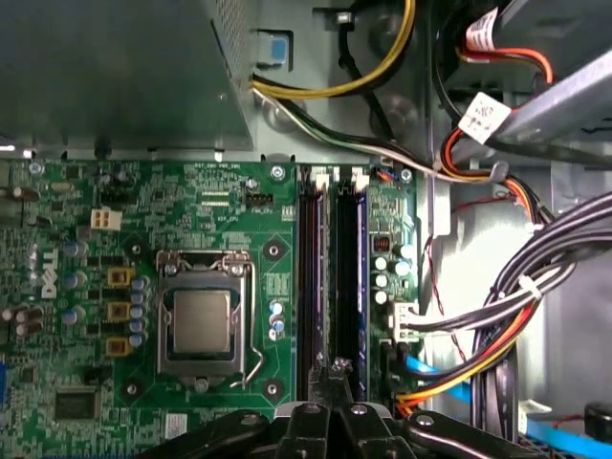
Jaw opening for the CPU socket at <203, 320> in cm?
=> 4.7 cm
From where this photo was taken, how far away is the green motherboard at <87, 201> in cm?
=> 20.8 cm
